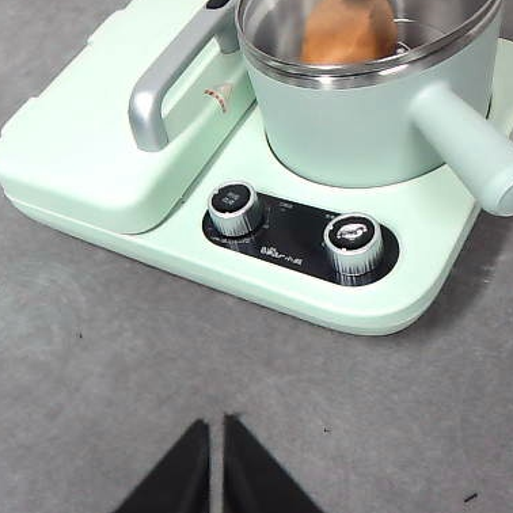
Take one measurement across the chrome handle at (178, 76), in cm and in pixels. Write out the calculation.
Real size ≈ 12.2 cm
Opposite edges: (135, 136), (234, 0)
Apparent size = sqrt((234 - 135)^2 + (136 - 0)^2) = 168 px
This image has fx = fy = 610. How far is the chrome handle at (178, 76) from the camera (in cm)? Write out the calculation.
Distance = focal length * real size / apparent size = 610 * 12.2 / 168 = 44.3 cm
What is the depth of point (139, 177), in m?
0.416
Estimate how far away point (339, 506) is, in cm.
34.2
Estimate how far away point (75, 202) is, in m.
0.438
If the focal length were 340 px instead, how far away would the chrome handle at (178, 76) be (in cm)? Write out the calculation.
Distance = focal length * real size / apparent size = 340 * 12.2 / 168 = 24.7 cm
